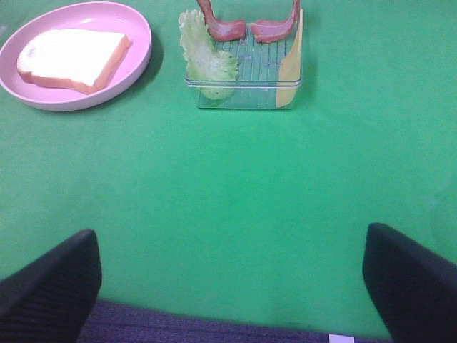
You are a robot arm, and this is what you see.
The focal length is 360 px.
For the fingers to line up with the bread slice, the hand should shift 7 inches to the left.
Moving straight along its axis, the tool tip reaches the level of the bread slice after 15 inches.
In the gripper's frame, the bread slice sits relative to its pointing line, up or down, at 1 inch up.
